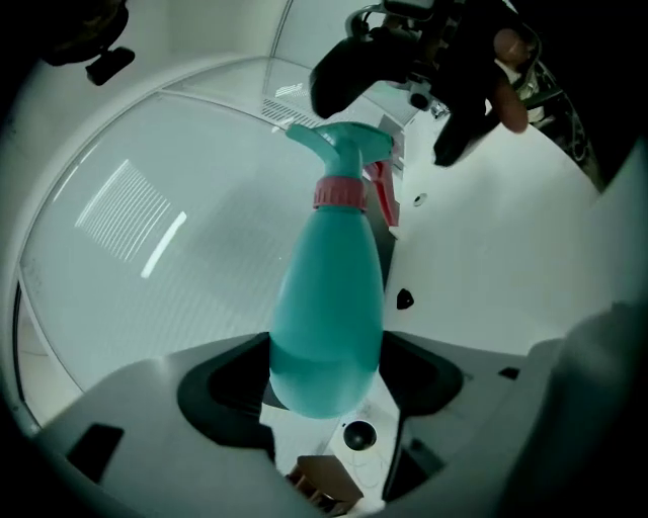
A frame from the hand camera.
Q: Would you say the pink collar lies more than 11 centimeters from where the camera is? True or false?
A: False.
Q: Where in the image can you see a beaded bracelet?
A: I can't see the beaded bracelet here.
